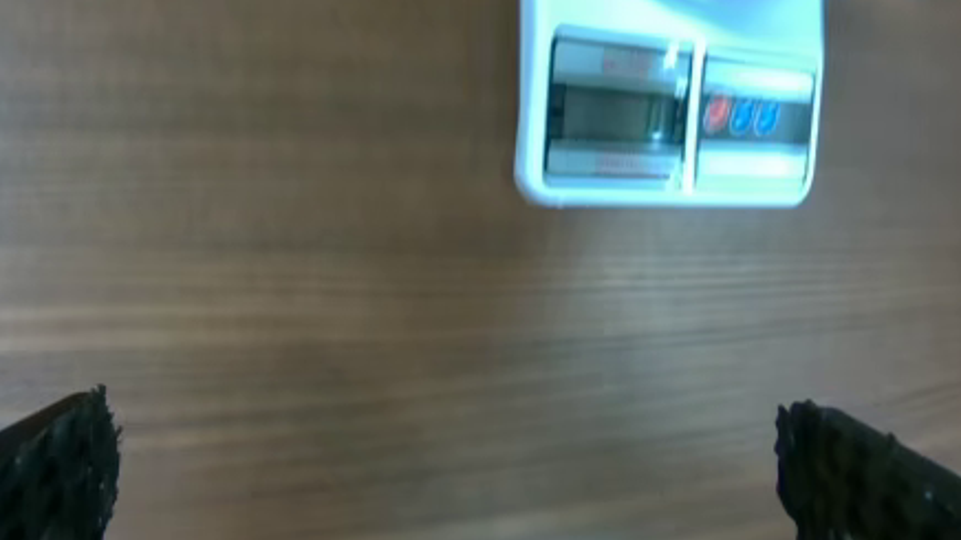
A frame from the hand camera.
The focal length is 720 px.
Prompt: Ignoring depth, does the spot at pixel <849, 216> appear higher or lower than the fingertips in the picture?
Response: higher

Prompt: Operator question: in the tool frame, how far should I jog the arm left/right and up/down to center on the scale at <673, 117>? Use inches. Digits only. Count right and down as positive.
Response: 3.3, 1.2

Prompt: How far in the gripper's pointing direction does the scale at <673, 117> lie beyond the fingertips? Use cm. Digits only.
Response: 19.7

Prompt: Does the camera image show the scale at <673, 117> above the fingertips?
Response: yes

